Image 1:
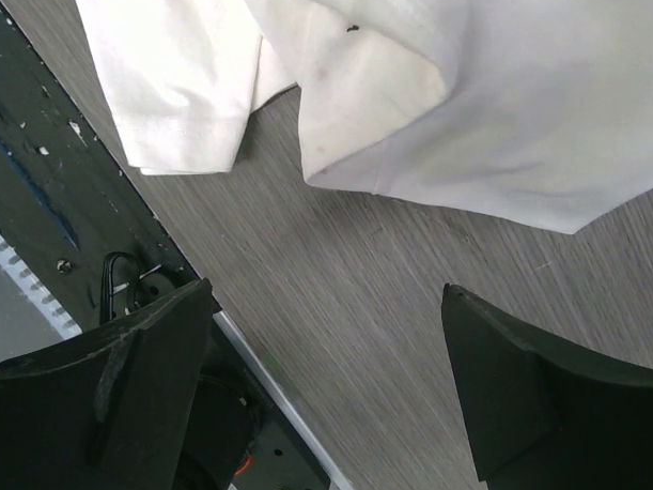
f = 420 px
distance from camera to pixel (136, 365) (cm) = 9.4
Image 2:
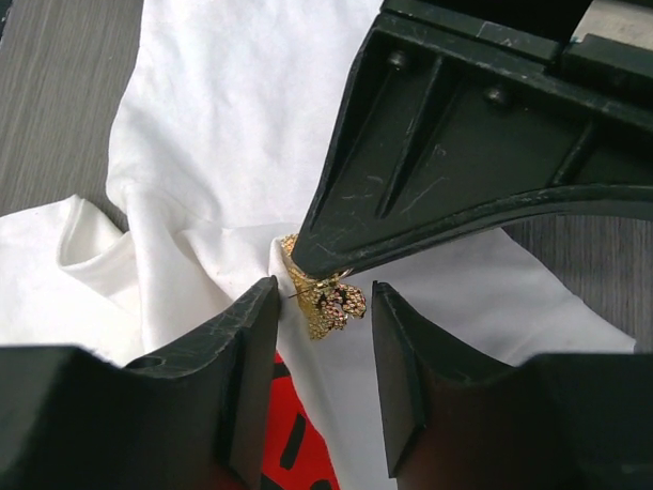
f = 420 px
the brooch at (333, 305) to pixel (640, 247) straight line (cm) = 14.8
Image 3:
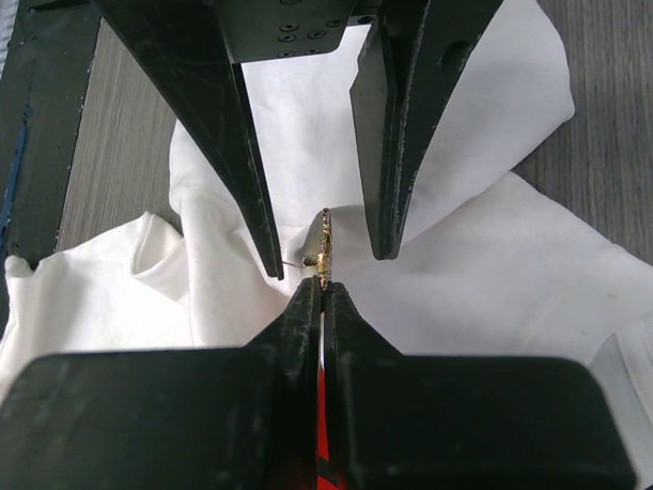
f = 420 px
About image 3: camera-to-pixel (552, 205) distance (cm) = 18.0
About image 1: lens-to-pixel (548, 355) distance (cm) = 8.2
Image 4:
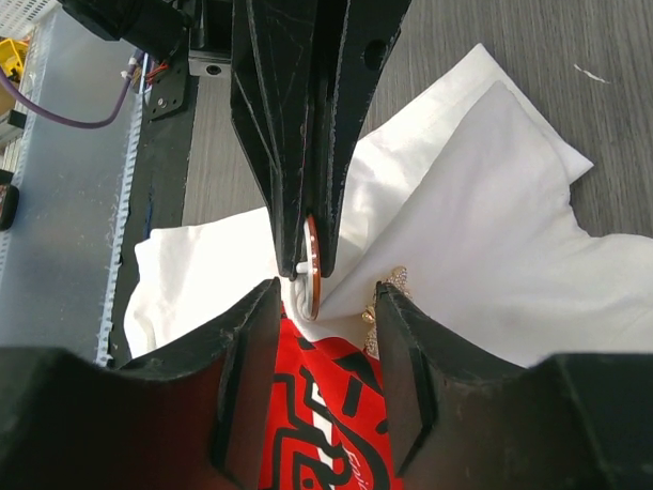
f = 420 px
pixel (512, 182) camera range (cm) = 22.8
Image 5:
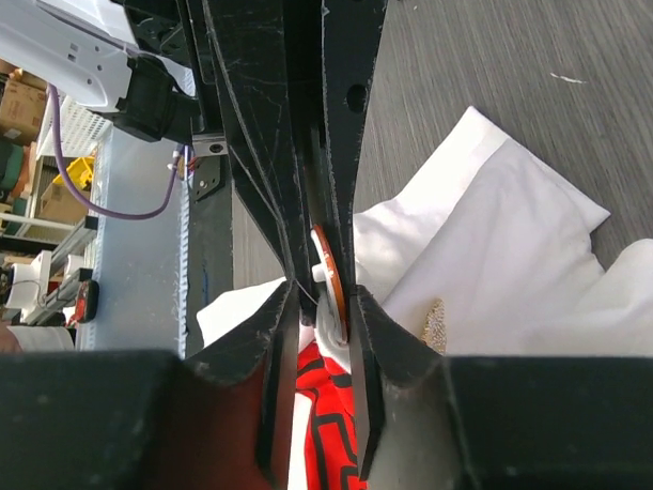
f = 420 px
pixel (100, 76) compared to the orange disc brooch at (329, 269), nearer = orange disc brooch at (329, 269)
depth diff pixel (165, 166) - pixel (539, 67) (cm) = 42.0
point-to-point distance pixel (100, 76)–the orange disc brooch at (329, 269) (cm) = 41.5
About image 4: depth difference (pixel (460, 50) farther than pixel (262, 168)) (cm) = 12.2
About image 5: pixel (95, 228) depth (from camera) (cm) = 89.6
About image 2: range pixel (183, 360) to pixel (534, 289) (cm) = 16.4
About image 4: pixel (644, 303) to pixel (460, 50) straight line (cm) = 20.1
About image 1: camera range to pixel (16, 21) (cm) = 21.7
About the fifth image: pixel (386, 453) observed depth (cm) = 6.3
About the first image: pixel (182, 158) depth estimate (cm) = 20.4
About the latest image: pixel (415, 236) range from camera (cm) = 31.0
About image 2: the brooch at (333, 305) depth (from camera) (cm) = 14.8
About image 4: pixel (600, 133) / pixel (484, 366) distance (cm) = 21.9
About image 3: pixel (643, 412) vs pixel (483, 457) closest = pixel (483, 457)
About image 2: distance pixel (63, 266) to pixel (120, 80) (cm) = 12.1
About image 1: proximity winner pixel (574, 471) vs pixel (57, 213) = pixel (574, 471)
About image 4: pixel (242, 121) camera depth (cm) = 17.7
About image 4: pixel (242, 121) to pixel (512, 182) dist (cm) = 14.9
